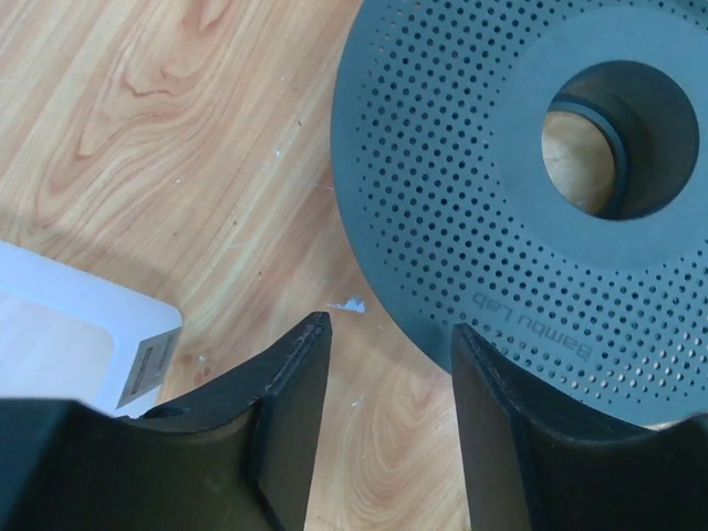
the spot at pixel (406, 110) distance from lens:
15.9 cm
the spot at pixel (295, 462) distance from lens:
10.1 cm
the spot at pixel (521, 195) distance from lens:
15.8 cm
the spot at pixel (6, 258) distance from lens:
21.8 cm
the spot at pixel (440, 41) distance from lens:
15.7 cm
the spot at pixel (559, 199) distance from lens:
15.9 cm
